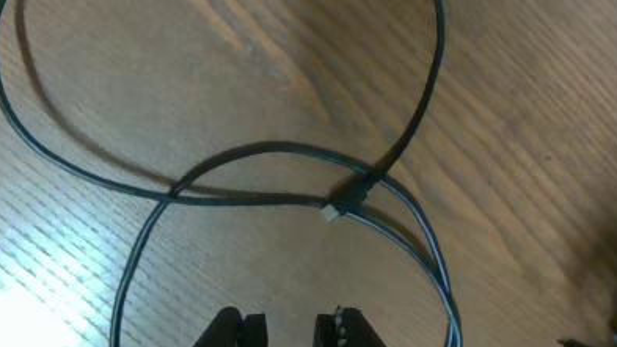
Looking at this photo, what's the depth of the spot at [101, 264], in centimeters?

27.9 centimeters

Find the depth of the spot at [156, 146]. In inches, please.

11.0 inches

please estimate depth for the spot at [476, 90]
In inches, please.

12.4 inches

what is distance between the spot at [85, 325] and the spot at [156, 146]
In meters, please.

0.107 meters

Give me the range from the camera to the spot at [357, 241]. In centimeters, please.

30.8 centimeters

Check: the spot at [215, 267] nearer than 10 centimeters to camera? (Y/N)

N

